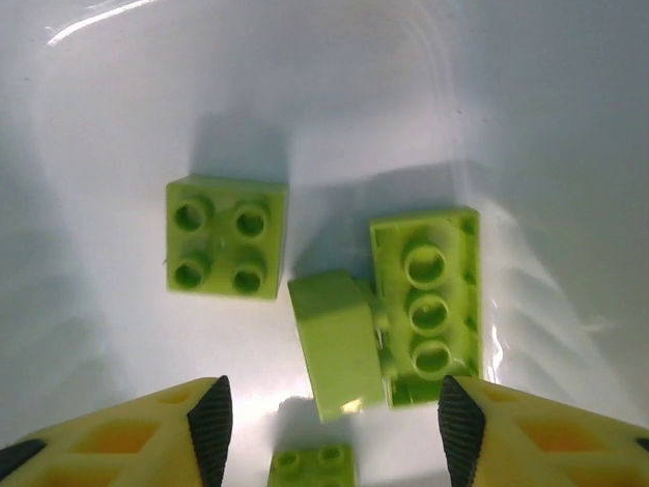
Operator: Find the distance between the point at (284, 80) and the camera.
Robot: approximately 12 cm
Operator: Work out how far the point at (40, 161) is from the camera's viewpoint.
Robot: approximately 12 cm
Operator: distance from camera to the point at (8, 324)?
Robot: approximately 11 cm
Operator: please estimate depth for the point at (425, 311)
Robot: approximately 13 cm
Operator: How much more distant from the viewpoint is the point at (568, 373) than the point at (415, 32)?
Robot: approximately 3 cm
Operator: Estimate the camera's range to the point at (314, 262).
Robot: approximately 13 cm
